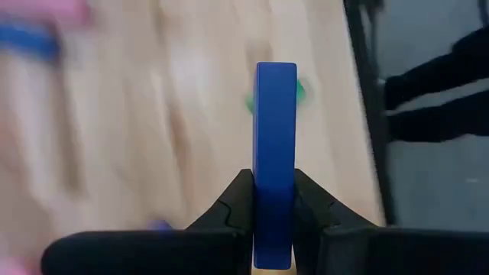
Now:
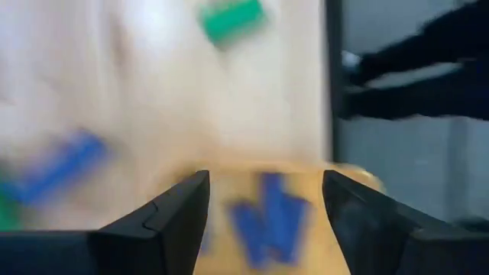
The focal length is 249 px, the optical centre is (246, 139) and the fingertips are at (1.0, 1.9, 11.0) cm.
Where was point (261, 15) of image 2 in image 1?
[303, 92]
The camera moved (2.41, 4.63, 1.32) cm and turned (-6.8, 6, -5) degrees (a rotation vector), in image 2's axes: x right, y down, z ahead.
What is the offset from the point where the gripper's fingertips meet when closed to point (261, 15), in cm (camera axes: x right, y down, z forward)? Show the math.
Match in image 1: (303, 92)
Lens distortion: small
Without the rotation = (303, 92) rotated by (6.8, -6, 5) degrees = (283, 66)
Parallax in y = 66 − 15 = 51 px
Pixels from centre = 66 − 139 = -73 px
Depth = (focal length × move down − pixels from centre × move ahead) / parallax = (249 × 4.63 − (-73) × 1.32) / 51 = (1152.87 − (-96.36)) / 51 = 1249.23 / 51 = 24.5 cm
Right of the camera ≈ 1.6 cm
Down from the camera ≈ -12.3 cm
From the fingertips = (right, down, depth) − fingertips = (1.6, -12.3, 24.5) − (1.0, 1.9, 11.0) = (0.6, -14.2, 13.5) cm
Between the fingers? no
